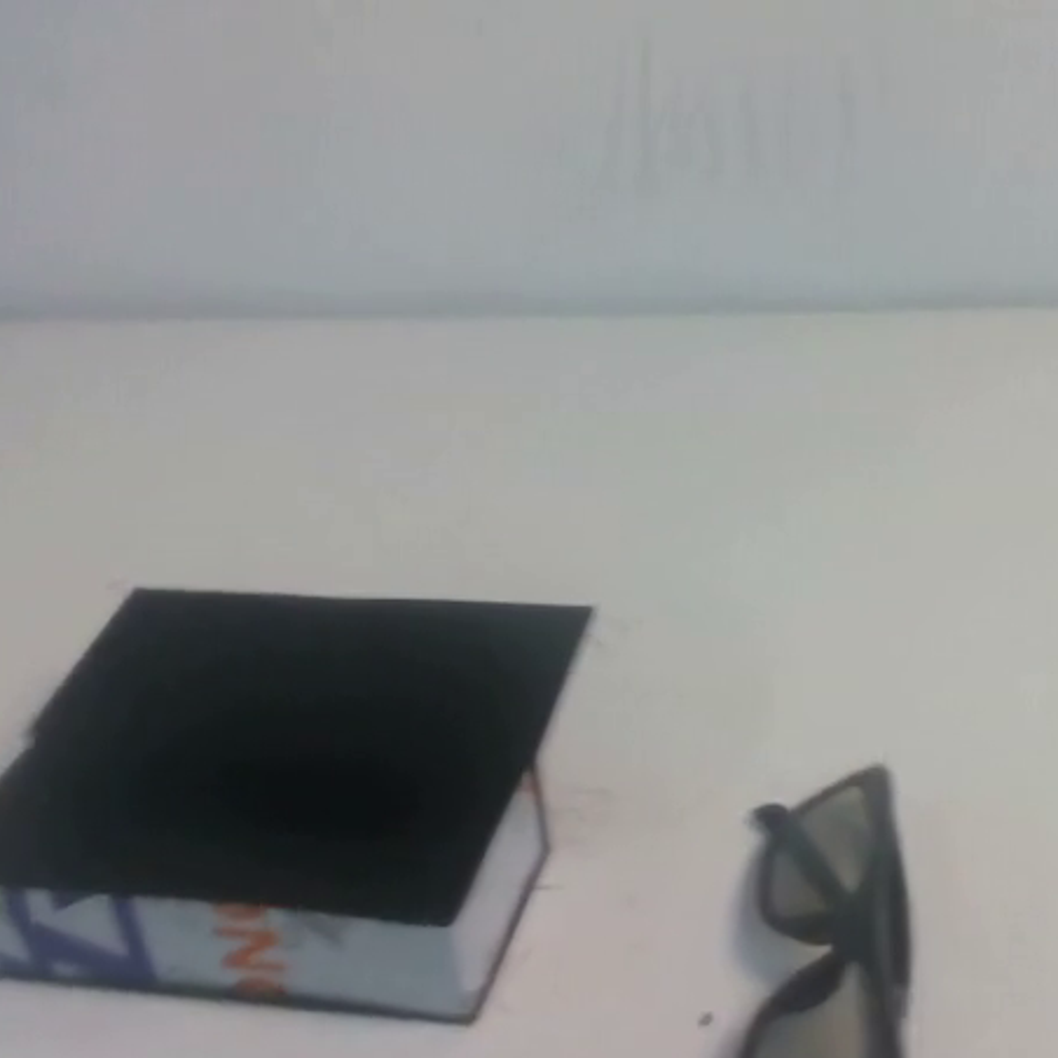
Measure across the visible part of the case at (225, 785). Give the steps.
True span ≈ 16.5 cm
Edge pixels: (13, 764), (544, 817)
Span in the image = sqrt((544 - 13)^2 + (817 - 764)^2) = 534 px
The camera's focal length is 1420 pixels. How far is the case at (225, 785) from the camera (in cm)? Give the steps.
Depth = focal length * true span / span in the image = 1420 * 16.5 / 534 = 43.9 cm
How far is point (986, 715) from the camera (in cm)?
47.9
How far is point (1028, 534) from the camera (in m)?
0.571
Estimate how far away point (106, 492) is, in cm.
67.7
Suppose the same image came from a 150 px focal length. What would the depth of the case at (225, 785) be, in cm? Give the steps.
Depth = focal length * true span / span in the image = 150 * 16.5 / 534 = 4.6 cm
